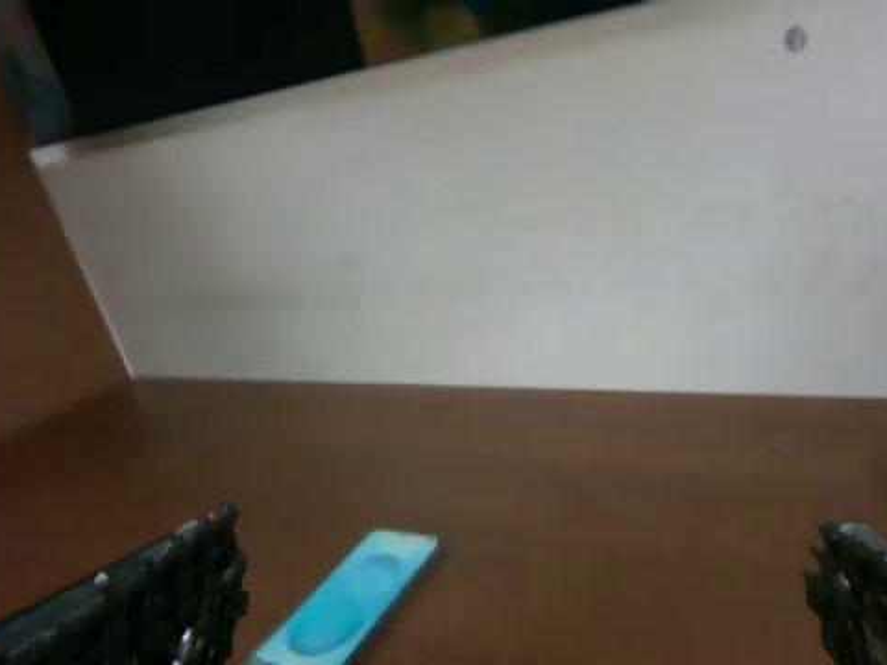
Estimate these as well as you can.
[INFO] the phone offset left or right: 13.7 cm to the left
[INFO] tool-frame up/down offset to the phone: 27.0 cm down
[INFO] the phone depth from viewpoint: 39.1 cm
